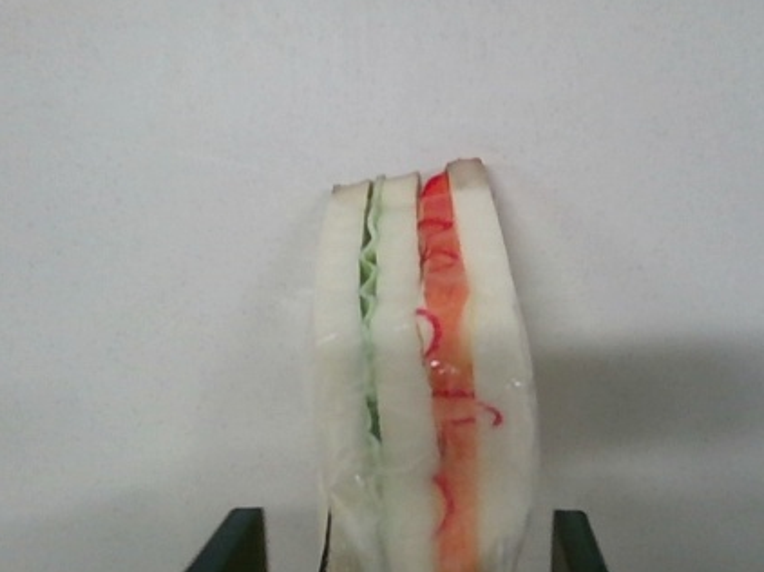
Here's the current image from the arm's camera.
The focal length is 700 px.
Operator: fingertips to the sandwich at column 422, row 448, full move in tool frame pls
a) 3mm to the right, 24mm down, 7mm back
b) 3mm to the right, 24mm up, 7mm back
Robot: b
